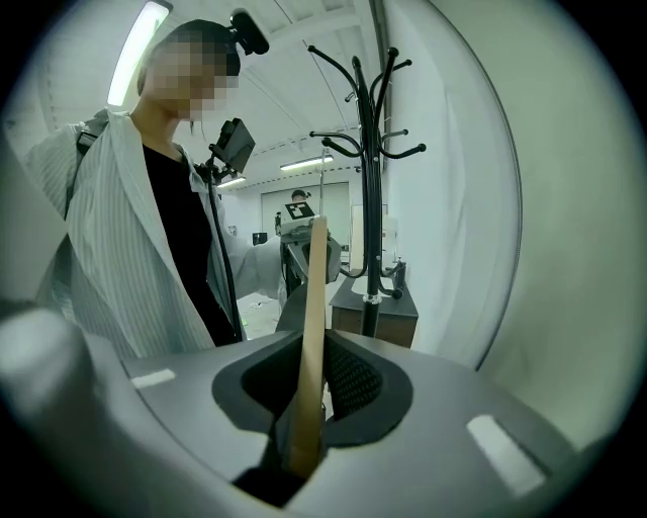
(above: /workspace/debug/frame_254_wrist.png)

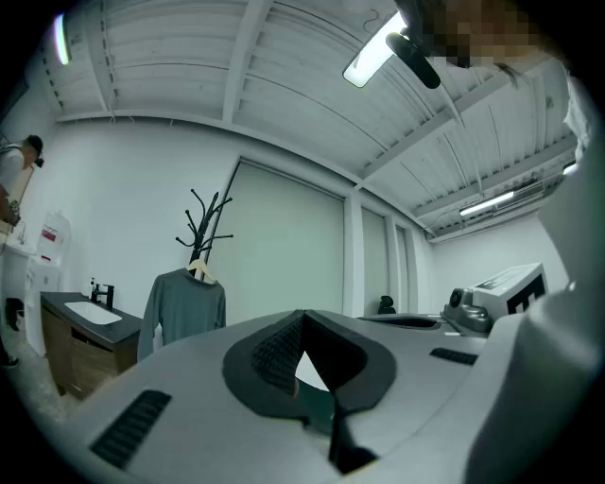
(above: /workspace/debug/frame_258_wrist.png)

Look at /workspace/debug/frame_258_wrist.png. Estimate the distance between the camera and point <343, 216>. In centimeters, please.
~213 cm

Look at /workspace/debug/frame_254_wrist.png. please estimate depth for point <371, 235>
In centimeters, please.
~37 cm

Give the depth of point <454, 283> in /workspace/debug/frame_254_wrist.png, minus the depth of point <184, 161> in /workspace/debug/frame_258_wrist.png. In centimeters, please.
-71 cm

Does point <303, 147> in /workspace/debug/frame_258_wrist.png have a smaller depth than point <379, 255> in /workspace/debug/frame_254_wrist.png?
No

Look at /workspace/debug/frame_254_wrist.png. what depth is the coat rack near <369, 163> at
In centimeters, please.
~33 cm

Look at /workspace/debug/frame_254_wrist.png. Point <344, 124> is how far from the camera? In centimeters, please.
~207 cm

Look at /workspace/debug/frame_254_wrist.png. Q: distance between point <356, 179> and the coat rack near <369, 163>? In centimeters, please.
~442 cm

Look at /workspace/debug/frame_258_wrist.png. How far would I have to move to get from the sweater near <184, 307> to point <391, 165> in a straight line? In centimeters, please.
~251 cm

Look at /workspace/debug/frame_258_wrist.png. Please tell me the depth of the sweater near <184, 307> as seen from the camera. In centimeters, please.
~58 cm

